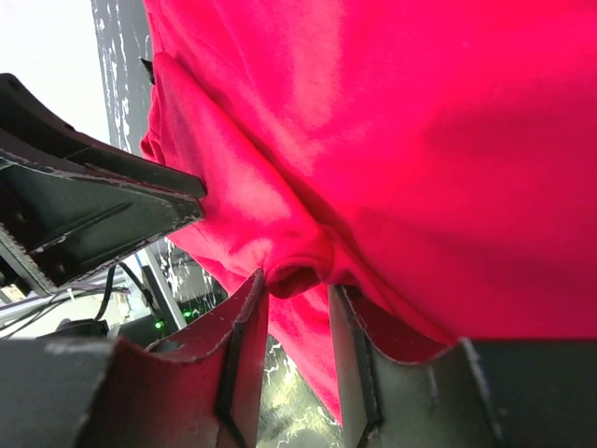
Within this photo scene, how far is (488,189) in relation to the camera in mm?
88

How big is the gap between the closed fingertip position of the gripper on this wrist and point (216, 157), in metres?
0.079

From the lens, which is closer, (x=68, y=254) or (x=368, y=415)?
(x=368, y=415)

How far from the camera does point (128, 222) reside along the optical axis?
18.9 centimetres

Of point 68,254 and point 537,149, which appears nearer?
point 537,149

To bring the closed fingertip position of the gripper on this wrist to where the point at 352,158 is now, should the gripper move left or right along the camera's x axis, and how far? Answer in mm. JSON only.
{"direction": "right", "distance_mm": 18}

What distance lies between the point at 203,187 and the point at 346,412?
15.8 cm

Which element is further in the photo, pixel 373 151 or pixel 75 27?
pixel 75 27

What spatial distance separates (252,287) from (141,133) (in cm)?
31.8

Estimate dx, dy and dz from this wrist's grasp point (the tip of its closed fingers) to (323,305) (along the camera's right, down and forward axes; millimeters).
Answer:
(11, 14, 9)

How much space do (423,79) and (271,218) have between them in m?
0.082

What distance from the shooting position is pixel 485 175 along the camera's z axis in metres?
0.087

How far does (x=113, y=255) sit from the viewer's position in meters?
0.190

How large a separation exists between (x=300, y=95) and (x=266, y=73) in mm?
23

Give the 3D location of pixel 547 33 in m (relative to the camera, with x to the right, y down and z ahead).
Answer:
(0.047, -0.038, 0.070)

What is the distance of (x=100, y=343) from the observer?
0.111ft

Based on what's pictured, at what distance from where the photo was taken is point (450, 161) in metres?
0.093

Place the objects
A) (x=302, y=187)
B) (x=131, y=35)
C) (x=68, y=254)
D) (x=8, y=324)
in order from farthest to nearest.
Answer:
(x=8, y=324), (x=131, y=35), (x=68, y=254), (x=302, y=187)

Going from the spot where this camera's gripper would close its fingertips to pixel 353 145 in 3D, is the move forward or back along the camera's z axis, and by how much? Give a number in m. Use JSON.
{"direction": "back", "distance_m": 0.031}

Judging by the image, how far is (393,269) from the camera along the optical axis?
0.383 ft

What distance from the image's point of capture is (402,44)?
9.5cm

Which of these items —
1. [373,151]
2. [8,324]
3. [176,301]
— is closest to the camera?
[373,151]

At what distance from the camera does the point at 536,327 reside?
3.48 inches

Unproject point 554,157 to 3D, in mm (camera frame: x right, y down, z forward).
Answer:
(53, -15, 75)

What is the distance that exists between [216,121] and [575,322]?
161mm

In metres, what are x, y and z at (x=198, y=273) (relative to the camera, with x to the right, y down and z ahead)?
(-0.095, 0.042, 0.333)

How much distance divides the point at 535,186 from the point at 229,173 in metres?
0.132
